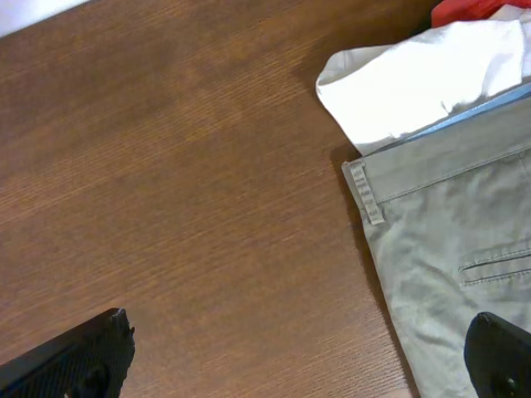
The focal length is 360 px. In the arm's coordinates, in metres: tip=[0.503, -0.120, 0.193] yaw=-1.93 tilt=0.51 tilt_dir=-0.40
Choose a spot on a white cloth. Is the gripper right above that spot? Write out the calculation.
White cloth: pixel (424, 83)
Going straight down, the gripper lands at: (294, 260)
Error right in the image ≈ 0.096 m
Error up in the image ≈ 0.134 m
Image right, in the arm's axes = (cos(yaw), sin(yaw)) = (cos(-1.93), sin(-1.93)) = (-0.352, -0.936)
Image up, in the arm's axes = (-sin(yaw), cos(yaw)) = (0.936, -0.352)
Move = error right * image right + error up * image up = 0.096 * (-0.352, -0.936) + 0.134 * (0.936, -0.352) = (0.092, -0.137) m
Goal = tip + move = (0.503, -0.120) + (0.092, -0.137) = (0.595, -0.257) m
Length of the move = sqrt(0.092^2 + (-0.137)^2) = 0.165 m
Lined up (within 0.02 m)? 0.165 >= 0.02, so no
